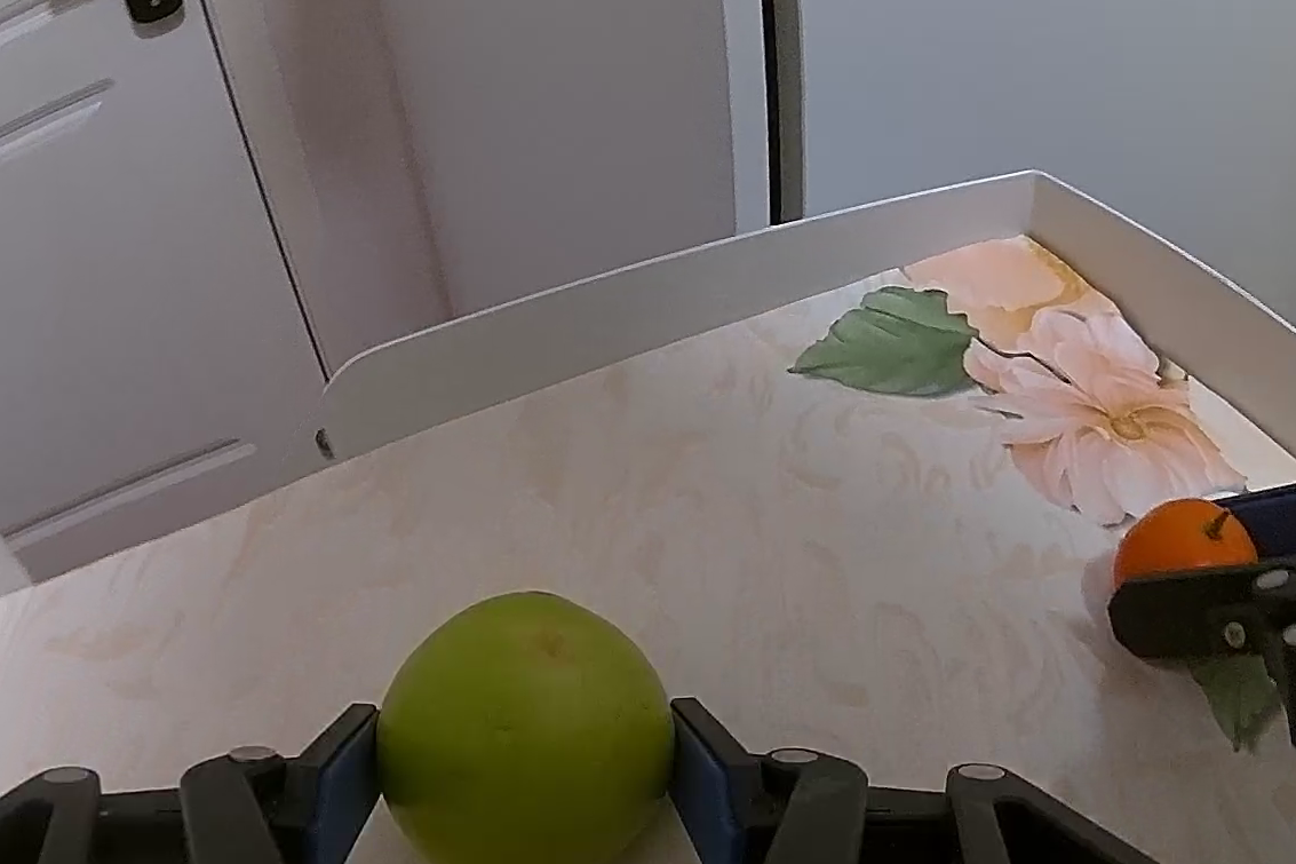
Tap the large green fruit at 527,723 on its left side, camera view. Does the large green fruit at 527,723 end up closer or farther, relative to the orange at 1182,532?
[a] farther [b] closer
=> b
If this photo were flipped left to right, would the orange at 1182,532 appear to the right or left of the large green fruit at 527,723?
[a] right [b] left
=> b
